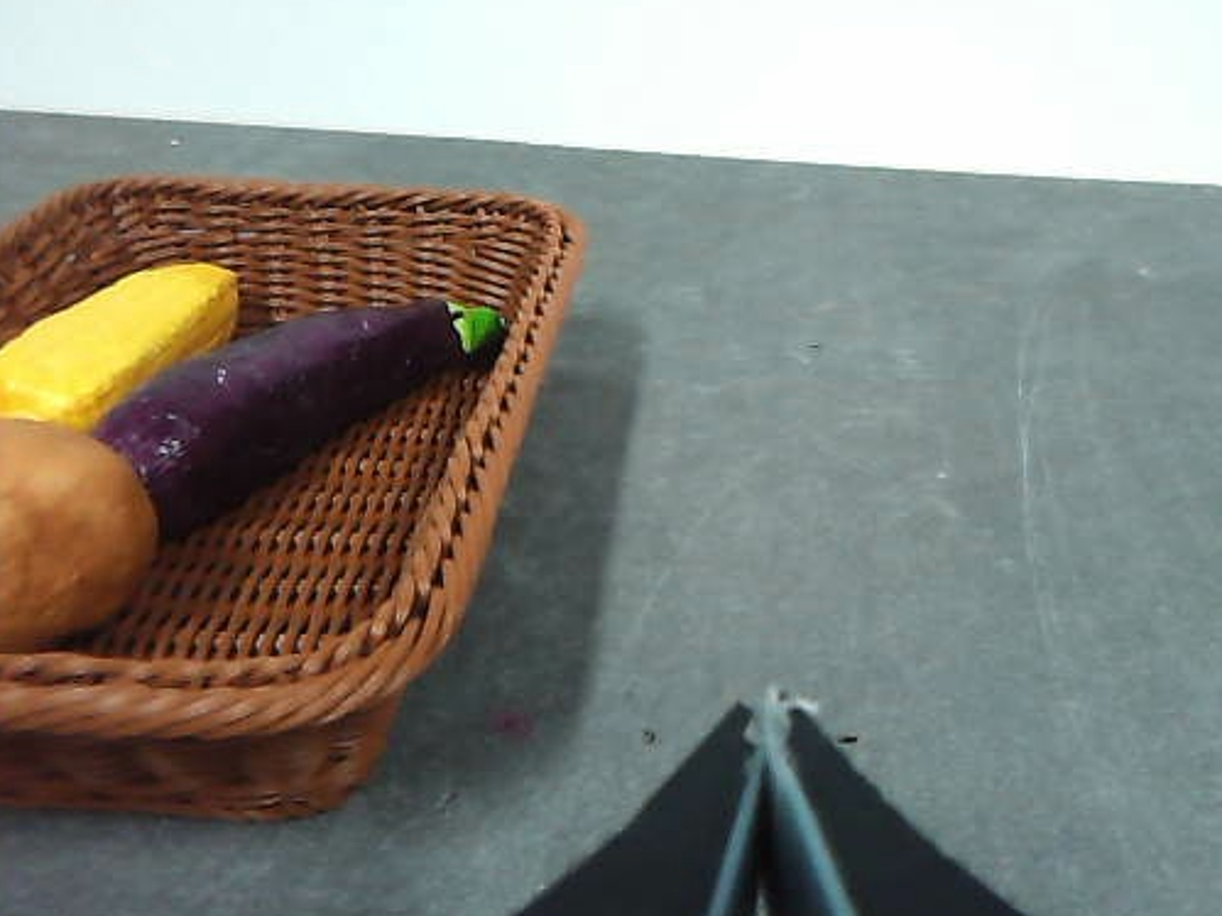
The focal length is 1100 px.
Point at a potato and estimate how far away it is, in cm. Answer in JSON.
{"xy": [50, 530], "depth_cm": 24.6}
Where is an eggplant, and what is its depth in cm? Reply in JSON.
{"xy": [282, 402], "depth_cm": 32.8}
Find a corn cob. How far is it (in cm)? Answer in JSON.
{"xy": [106, 341], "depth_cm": 33.1}
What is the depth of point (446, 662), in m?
0.303
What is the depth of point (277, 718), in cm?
20.2
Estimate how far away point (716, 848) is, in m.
0.091
